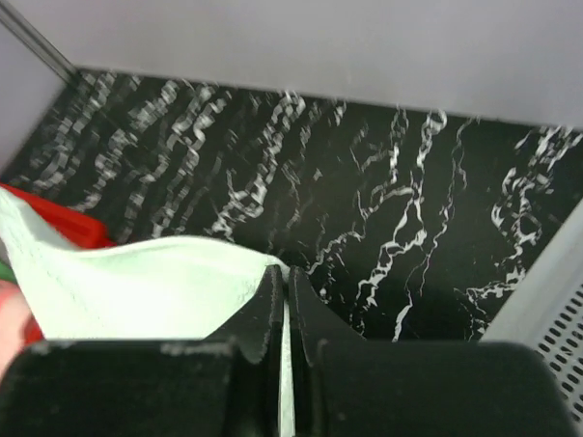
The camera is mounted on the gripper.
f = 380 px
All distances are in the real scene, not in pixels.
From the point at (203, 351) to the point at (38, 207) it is 23.3 in.
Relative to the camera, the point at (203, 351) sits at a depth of 1.3 in.
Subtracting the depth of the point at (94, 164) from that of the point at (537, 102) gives -8.0 in.
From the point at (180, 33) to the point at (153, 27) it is 1.9 in.
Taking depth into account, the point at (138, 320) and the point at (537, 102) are 18.9 in apart.
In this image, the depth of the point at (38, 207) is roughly 20.3 in.
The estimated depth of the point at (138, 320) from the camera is 7.4 in.
